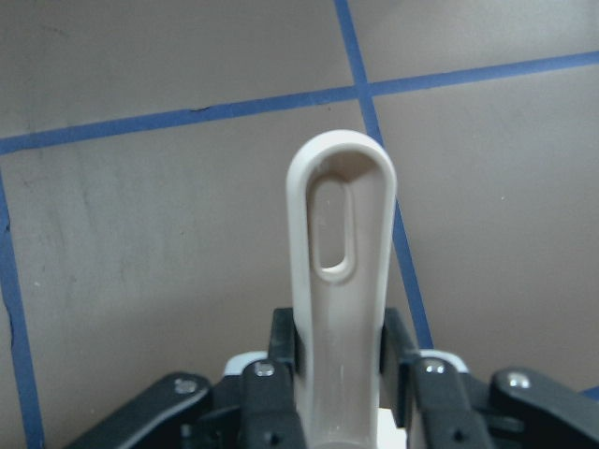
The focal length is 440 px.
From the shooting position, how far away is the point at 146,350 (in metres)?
0.26

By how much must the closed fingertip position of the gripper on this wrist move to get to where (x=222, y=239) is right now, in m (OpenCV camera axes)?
(-0.064, -0.028, 0.113)

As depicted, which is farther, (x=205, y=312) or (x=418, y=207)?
(x=418, y=207)

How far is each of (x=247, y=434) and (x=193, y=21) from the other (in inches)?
10.93

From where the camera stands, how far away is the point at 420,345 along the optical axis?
0.930 feet

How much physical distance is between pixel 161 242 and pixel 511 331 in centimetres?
23.6

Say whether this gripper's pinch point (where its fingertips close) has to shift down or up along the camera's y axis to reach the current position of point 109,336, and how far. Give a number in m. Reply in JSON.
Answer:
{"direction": "down", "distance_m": 0.028}

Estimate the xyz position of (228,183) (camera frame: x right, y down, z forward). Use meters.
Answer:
(-0.050, -0.025, 0.278)

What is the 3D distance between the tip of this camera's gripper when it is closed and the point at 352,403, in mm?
29

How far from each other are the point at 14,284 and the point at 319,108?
21.4cm

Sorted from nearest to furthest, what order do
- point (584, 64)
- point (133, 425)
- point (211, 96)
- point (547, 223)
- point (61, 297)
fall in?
point (133, 425), point (61, 297), point (211, 96), point (547, 223), point (584, 64)

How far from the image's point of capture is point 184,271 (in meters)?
0.27

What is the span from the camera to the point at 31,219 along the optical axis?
25.7cm

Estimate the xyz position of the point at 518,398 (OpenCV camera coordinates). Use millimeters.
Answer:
(47, 40, 98)

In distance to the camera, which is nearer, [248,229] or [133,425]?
[133,425]

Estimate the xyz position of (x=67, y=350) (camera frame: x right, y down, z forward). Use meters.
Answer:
(-0.138, 0.073, 0.251)

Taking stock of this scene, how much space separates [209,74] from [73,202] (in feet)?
0.38

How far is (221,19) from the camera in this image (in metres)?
0.29

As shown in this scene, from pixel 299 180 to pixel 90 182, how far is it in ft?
0.61

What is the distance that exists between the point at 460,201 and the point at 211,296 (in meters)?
0.18

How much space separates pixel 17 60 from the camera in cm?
26.8

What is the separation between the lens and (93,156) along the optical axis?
0.877 ft

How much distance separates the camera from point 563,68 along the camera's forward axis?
0.33 metres

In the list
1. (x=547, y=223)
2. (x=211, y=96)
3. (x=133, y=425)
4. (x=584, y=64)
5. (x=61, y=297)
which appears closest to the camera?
(x=133, y=425)

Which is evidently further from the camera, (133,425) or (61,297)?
(61,297)

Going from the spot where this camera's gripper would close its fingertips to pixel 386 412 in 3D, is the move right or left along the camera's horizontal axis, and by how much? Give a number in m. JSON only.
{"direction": "right", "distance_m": 0.031}

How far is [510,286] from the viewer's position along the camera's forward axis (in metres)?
0.30
